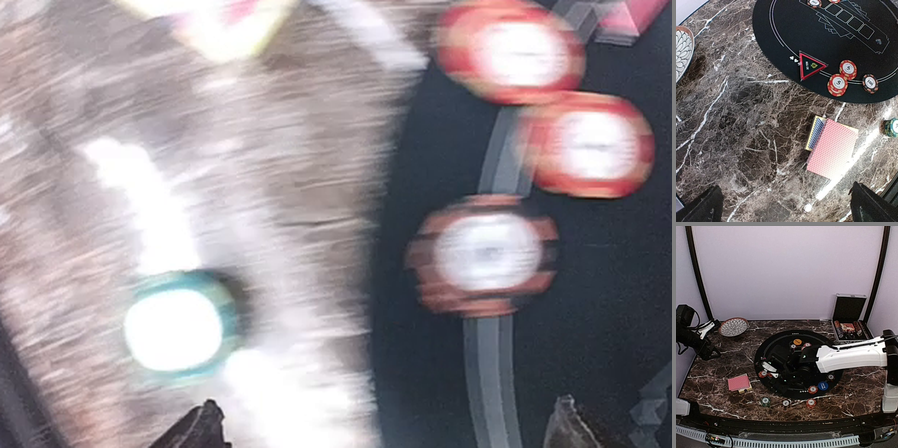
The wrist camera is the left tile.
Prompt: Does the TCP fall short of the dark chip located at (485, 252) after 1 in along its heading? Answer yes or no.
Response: Yes

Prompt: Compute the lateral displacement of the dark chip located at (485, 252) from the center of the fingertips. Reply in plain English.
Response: Compared with the fingertips, the dark chip located at (485, 252) sits off to the side by 0.033 m to the right.

